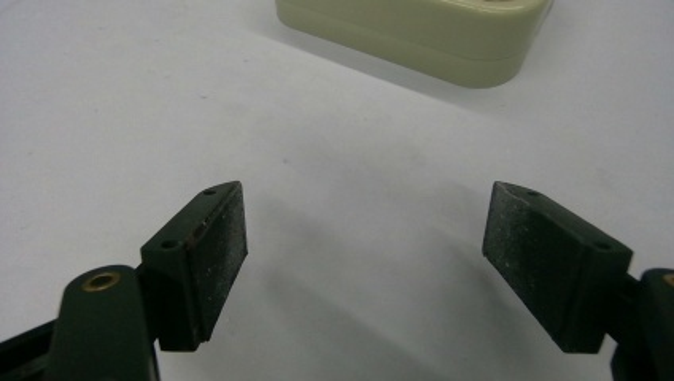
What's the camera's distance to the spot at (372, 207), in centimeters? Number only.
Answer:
12.2
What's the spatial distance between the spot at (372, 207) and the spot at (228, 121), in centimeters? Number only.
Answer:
7.2
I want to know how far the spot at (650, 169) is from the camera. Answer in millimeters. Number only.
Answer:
121
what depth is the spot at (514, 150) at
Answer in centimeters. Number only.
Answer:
12.8
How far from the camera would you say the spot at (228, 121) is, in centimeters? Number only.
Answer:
14.5
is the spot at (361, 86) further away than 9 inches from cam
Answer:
no
